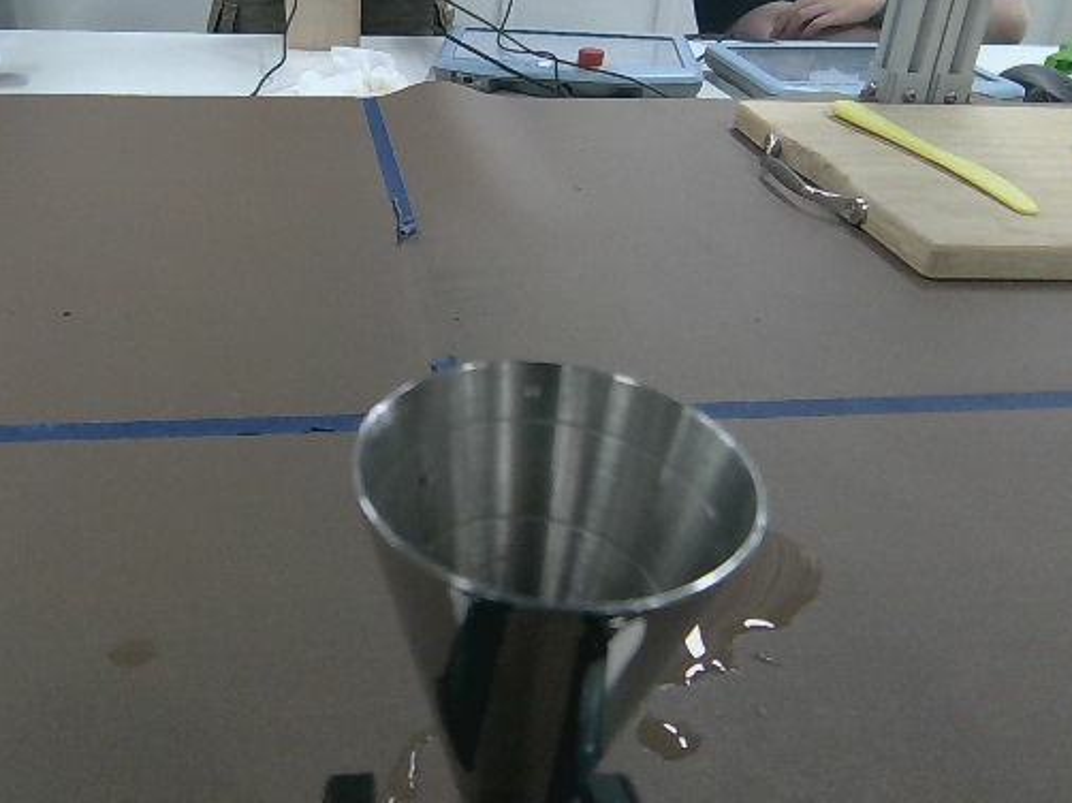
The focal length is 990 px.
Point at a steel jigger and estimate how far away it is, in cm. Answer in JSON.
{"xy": [558, 526], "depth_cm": 14.2}
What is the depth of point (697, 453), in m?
0.13
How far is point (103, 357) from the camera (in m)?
0.37
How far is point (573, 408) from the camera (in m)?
0.14
